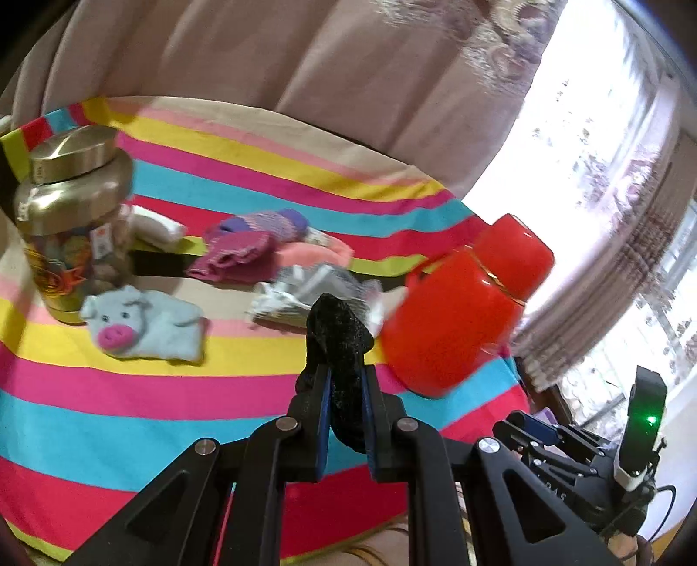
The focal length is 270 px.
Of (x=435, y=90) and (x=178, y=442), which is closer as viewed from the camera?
(x=178, y=442)

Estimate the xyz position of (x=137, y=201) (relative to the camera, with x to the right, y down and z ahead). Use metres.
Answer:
(-0.312, -0.148, 0.298)

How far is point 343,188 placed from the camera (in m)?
0.550

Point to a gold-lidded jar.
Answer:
[74, 209]

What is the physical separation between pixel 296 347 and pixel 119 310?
190mm

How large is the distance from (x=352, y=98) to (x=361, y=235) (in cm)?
29.4

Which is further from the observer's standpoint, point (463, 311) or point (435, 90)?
point (435, 90)

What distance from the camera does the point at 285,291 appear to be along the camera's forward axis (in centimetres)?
25.5

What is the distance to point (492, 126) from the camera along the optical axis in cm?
46.6

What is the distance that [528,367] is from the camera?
155.3cm

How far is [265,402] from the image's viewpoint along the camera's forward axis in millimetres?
228

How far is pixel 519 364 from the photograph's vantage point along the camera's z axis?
64.61 inches

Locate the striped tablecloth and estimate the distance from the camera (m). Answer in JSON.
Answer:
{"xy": [131, 392], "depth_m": 0.168}

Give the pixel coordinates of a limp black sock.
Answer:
[338, 331]

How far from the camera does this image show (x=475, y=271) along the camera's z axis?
242 millimetres

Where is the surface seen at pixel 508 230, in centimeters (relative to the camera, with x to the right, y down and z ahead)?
(15.9, -6.7, 21.7)

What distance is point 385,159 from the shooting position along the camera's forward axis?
560mm

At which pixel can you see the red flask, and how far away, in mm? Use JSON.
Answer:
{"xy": [466, 314], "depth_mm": 245}

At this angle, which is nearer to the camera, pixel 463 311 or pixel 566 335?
pixel 463 311

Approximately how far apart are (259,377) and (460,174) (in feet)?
2.127

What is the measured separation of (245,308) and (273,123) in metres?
0.369
